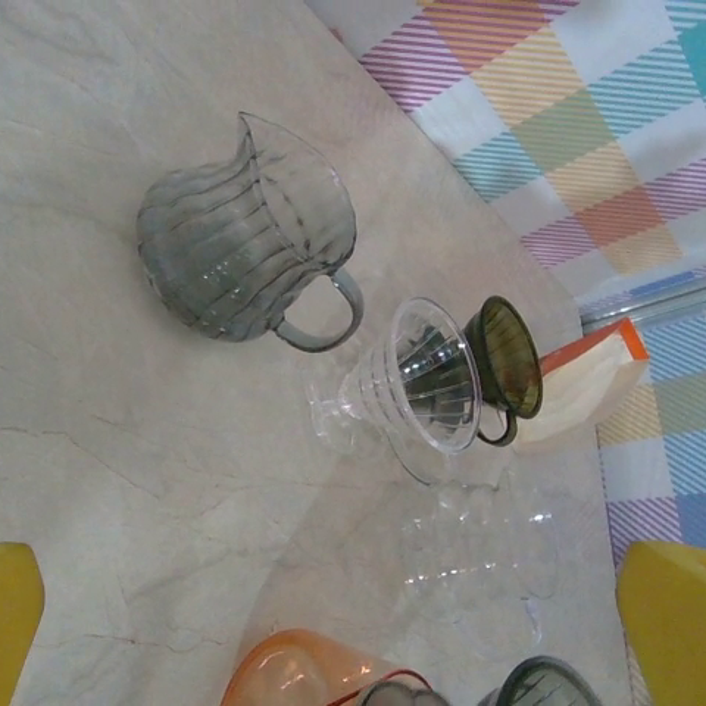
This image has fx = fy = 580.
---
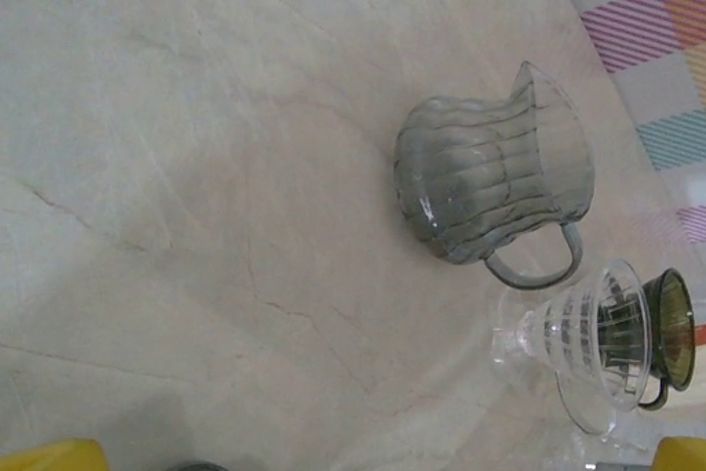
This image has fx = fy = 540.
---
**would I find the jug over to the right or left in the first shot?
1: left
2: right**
1

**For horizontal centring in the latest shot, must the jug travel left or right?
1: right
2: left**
2

